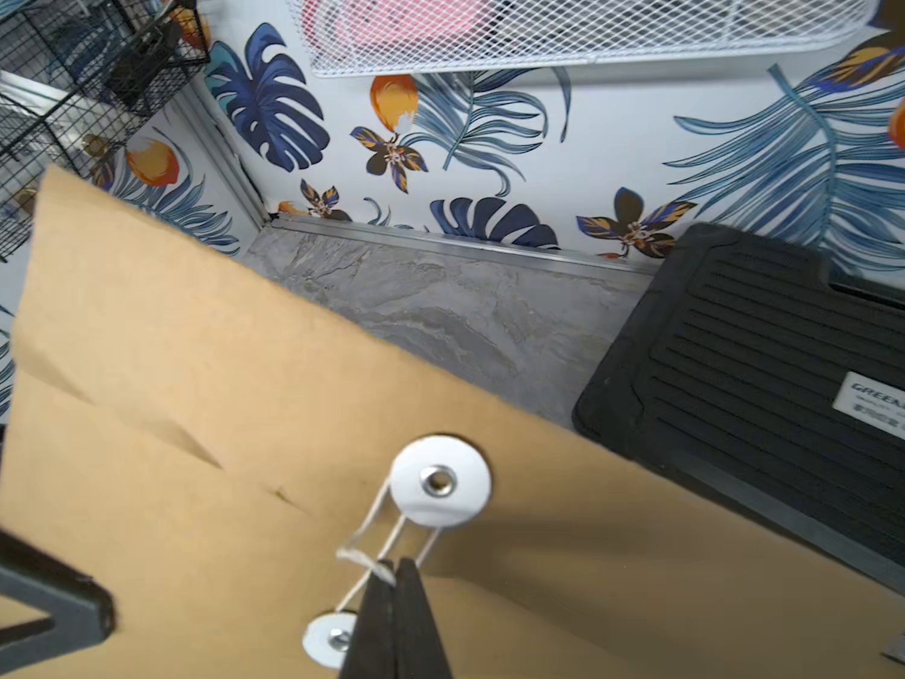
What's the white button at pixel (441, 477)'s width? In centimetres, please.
2.4 cm

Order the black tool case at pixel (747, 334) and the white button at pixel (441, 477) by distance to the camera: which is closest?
the white button

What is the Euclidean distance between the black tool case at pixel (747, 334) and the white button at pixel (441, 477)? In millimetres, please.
445 mm

